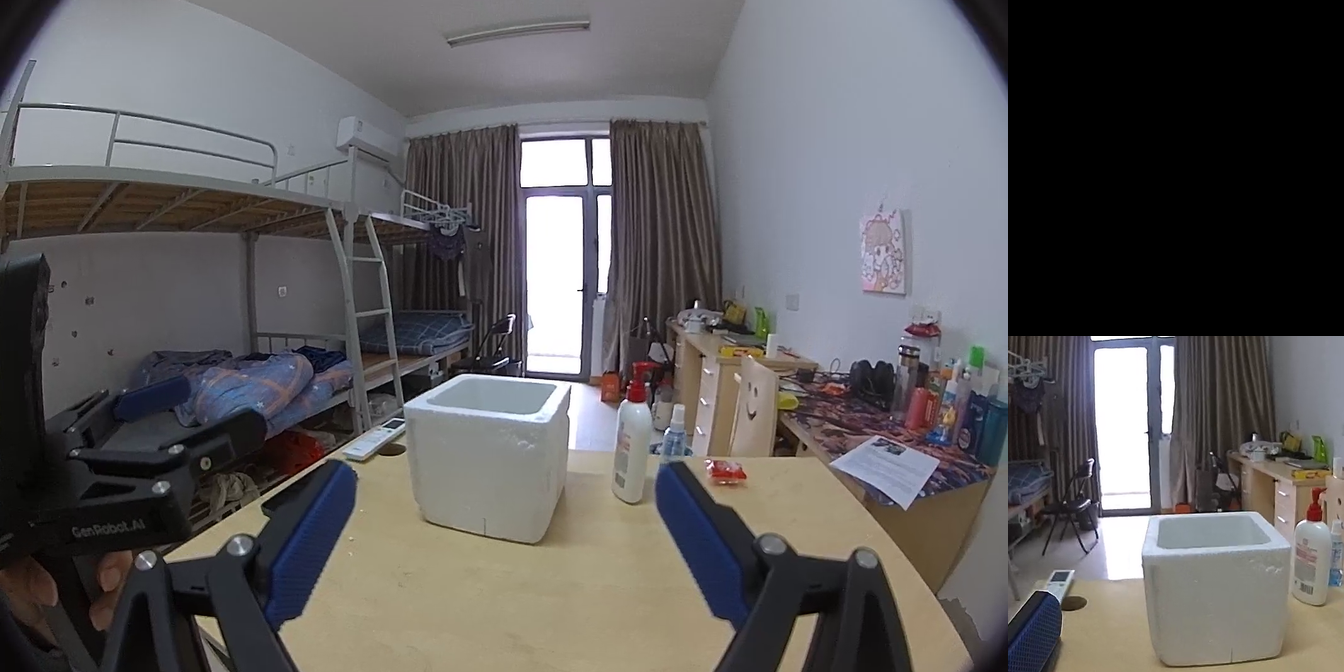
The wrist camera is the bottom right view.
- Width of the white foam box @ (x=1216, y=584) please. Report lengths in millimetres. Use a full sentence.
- The estimated width of the white foam box @ (x=1216, y=584) is 171 millimetres.
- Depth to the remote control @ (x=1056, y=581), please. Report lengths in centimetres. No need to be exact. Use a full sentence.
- From where the picture was taken, the remote control @ (x=1056, y=581) is about 61 centimetres away.
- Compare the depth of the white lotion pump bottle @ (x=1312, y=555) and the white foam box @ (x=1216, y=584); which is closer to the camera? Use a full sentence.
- Checking the white lotion pump bottle @ (x=1312, y=555) against the white foam box @ (x=1216, y=584), the one with less depth is the white foam box.
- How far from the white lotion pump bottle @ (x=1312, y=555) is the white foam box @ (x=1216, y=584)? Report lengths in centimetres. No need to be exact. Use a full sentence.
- The white foam box @ (x=1216, y=584) and the white lotion pump bottle @ (x=1312, y=555) sit about 22 centimetres from each other.
